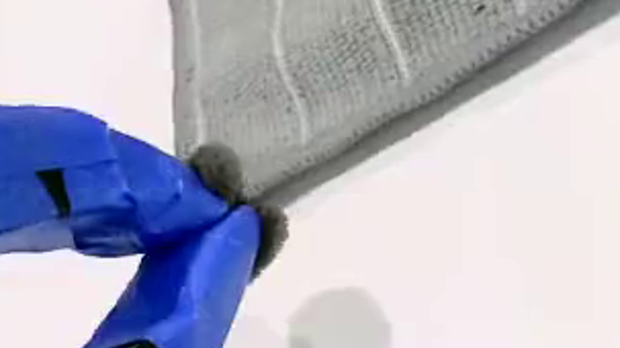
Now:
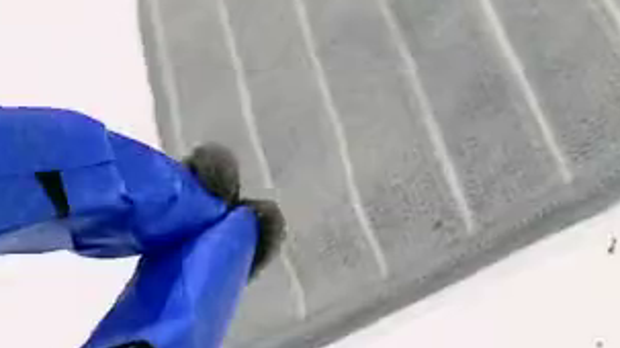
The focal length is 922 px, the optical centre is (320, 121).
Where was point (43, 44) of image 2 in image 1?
out of view
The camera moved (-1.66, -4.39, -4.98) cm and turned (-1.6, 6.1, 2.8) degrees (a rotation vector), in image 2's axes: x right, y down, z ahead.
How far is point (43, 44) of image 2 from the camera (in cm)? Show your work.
Match in image 1: out of view, so can't triangulate
Depth: about 29.8 cm
